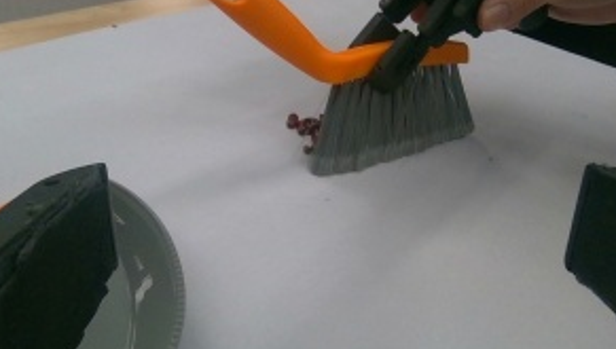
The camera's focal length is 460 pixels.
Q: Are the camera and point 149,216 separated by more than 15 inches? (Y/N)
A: N
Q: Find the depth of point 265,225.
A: 10 inches
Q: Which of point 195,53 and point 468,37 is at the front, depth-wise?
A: point 195,53
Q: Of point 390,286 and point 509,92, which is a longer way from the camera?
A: point 509,92
